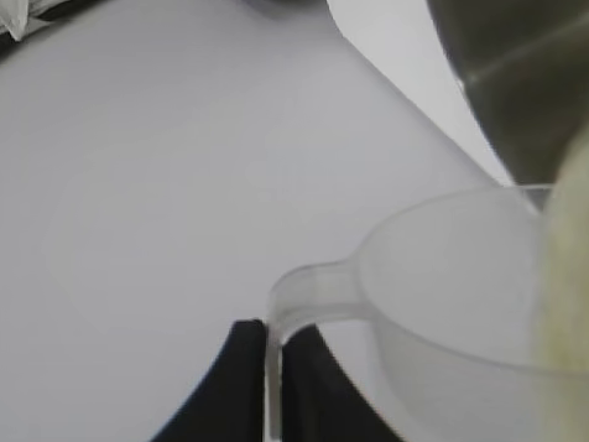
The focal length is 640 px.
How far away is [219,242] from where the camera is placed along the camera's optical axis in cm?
62.1

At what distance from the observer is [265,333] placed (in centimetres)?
11.3

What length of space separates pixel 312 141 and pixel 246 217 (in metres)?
0.12

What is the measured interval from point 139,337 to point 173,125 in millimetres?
296

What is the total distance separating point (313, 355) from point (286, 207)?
52.8 centimetres

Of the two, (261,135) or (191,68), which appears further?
(191,68)

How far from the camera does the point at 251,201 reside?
648 millimetres

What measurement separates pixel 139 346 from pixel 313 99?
0.34m

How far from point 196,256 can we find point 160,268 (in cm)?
3.7

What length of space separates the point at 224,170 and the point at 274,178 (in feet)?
0.20

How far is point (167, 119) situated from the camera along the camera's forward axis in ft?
2.55

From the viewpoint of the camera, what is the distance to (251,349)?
0.345 ft

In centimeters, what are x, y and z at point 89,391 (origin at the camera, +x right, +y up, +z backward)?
(-17.4, -14.5, -54.0)

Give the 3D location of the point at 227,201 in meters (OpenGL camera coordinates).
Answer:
(-0.070, 0.020, -0.657)

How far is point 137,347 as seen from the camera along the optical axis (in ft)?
1.83

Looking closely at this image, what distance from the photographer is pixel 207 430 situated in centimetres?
8.2

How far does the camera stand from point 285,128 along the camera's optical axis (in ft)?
2.34

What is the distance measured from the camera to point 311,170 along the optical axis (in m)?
0.66

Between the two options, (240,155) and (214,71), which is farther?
(214,71)

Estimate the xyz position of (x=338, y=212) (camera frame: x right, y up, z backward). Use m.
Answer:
(0.042, 0.008, -0.610)
